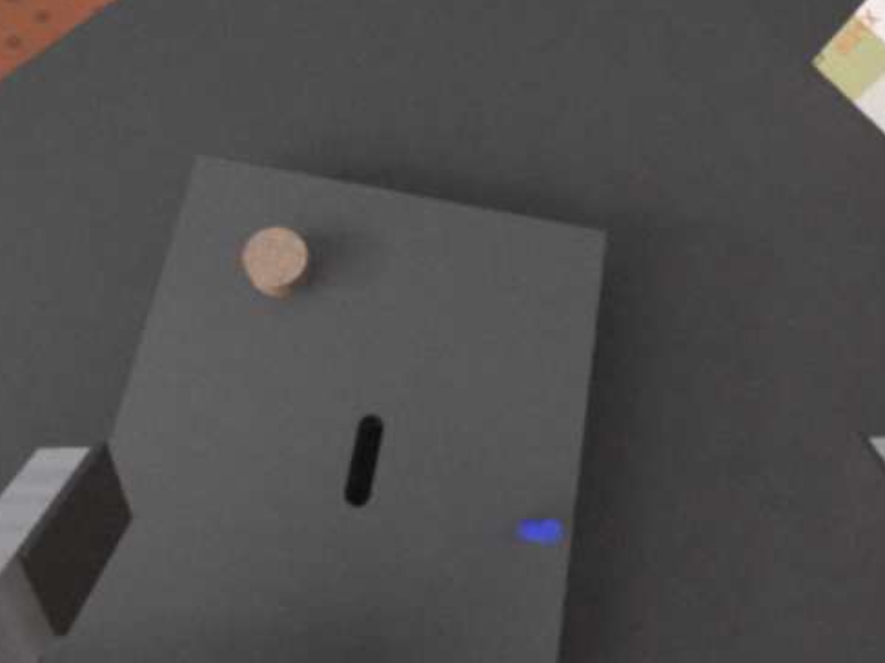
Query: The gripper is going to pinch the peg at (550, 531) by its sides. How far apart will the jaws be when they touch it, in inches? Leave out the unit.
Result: 0.2
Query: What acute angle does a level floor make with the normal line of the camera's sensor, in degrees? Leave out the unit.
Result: 75
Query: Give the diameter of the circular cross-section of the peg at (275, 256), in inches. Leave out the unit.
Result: 0.6
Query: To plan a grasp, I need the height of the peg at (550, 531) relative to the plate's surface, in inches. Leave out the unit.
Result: 1.1
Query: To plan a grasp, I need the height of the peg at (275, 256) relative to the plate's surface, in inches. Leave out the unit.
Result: 0.3
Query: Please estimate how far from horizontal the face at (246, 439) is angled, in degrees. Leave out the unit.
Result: 0
